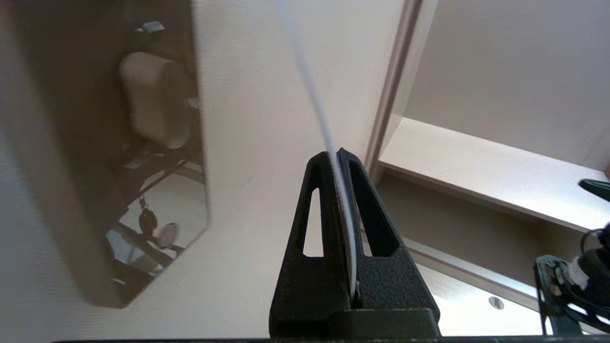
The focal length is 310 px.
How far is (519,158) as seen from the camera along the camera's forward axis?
48.43 inches

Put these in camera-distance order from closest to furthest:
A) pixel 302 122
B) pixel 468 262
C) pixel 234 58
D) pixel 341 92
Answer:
pixel 234 58 → pixel 302 122 → pixel 341 92 → pixel 468 262

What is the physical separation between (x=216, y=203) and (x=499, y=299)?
126.4cm

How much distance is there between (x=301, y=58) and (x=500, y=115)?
1231 mm

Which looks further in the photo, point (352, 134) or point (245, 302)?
point (352, 134)

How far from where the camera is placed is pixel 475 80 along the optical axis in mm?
1260

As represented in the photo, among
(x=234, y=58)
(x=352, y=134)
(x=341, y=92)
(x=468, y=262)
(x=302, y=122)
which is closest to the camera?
(x=234, y=58)

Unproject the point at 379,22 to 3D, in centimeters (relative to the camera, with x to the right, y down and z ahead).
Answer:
(15.2, -32.0, 64.9)

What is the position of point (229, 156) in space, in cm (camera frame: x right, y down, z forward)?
(-6.6, -1.6, 26.4)

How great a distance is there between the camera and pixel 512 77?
119.9 centimetres

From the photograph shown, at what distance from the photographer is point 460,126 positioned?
136.0 cm

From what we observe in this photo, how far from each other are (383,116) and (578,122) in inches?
31.41

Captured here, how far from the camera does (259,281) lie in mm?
408

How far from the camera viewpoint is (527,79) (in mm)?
1179

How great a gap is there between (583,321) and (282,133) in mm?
614

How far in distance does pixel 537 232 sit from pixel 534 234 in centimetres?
3.2

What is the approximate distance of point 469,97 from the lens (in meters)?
1.295

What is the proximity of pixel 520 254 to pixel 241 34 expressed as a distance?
1.459m

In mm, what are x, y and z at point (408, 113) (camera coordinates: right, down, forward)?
(469, -286, 1437)

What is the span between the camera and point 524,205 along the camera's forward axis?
98.2 centimetres

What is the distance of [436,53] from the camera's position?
1.281 metres

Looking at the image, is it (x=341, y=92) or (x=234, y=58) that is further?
(x=341, y=92)
